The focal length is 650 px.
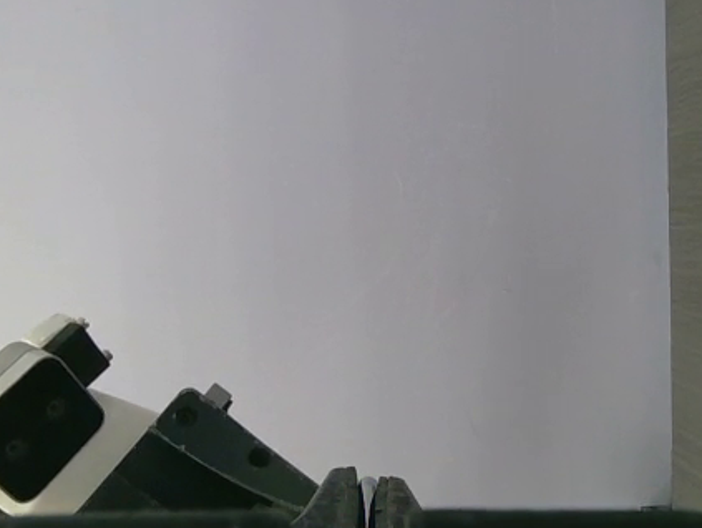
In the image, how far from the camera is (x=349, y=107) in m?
0.73

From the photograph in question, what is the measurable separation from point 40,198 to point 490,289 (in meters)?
0.52

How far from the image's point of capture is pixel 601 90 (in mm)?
720

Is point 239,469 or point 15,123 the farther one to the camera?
point 15,123

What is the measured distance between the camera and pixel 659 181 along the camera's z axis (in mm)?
731

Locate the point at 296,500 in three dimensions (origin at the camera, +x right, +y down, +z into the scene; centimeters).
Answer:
(-1.9, 8.2, 22.7)

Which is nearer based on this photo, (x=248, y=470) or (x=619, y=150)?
(x=248, y=470)

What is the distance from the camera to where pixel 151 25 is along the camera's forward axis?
2.320 ft

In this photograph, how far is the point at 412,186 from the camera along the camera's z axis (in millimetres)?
742

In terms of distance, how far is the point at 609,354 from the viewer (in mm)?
757

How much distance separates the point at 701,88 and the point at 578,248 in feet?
0.70

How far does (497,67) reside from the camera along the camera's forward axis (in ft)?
2.36

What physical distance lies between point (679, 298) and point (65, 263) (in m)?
0.70

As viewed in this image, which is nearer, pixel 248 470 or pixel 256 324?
pixel 248 470

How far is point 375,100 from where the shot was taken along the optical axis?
2.393ft

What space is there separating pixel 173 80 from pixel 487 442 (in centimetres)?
54.9

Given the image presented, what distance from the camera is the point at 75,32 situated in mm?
709

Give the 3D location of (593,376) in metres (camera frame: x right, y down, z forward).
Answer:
(0.289, 0.133, 0.761)

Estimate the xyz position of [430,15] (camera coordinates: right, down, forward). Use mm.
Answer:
(88, -272, 706)

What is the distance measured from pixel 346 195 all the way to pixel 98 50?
1.014 ft

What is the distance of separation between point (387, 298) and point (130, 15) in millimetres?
418
